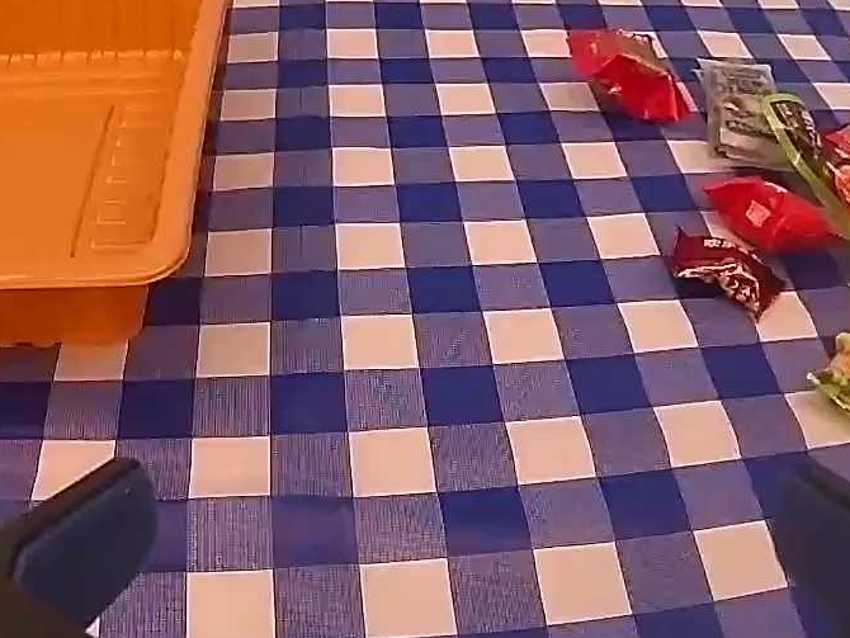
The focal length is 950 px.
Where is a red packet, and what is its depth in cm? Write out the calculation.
Position in the image: (628, 74)
Edge pixels: (599, 31), (659, 122)
Size in pixels = sqrt((659 - 599)^2 + (122 - 31)^2) = 109 px
Real size ≈ 5.7 cm
Depth = focal length * real size / size in pixels = 950 * 5.7 / 109 = 49.7 cm
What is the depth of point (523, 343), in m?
0.37
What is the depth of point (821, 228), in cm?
39.7
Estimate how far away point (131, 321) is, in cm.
34.5
